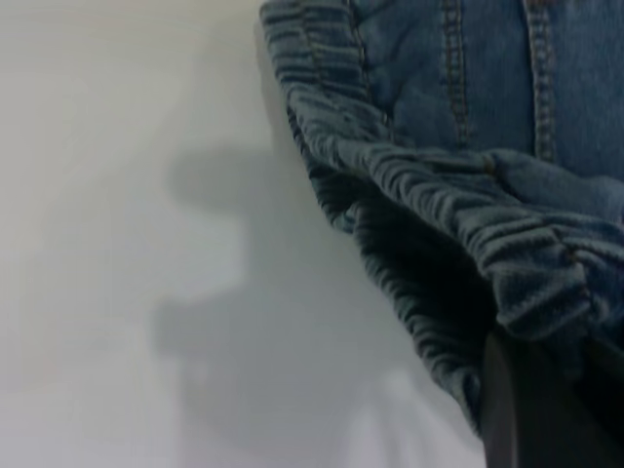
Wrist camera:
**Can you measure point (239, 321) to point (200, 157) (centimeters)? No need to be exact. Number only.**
8

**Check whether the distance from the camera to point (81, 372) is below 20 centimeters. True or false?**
false

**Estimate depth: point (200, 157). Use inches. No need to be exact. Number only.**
11

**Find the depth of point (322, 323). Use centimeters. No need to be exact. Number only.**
29

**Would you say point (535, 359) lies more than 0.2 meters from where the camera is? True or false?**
false

